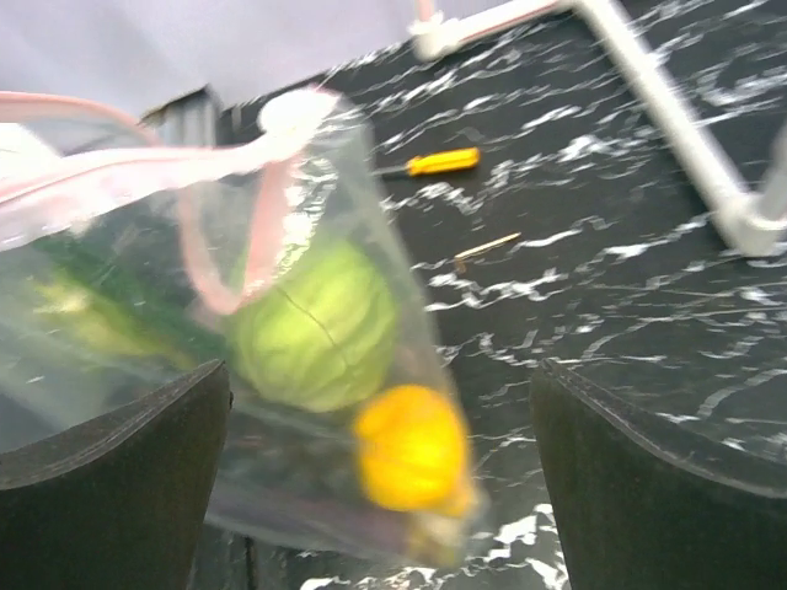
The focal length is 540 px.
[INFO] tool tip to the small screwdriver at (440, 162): 42.6 centimeters
